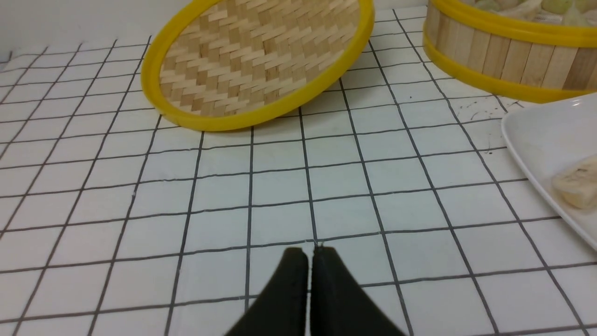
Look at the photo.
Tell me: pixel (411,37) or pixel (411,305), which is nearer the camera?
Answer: pixel (411,305)
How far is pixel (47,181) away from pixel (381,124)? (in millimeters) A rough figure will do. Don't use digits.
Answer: three hundred one millimetres
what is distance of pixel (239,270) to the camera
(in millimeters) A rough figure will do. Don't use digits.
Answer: two hundred eighty-three millimetres
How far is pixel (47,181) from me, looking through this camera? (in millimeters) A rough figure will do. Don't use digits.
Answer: three hundred sixty-eight millimetres
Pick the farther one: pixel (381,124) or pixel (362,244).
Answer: pixel (381,124)
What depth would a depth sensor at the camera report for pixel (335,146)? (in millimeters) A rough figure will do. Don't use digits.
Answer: three hundred seventy-five millimetres
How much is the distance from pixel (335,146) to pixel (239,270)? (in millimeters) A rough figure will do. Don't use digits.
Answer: one hundred forty-seven millimetres
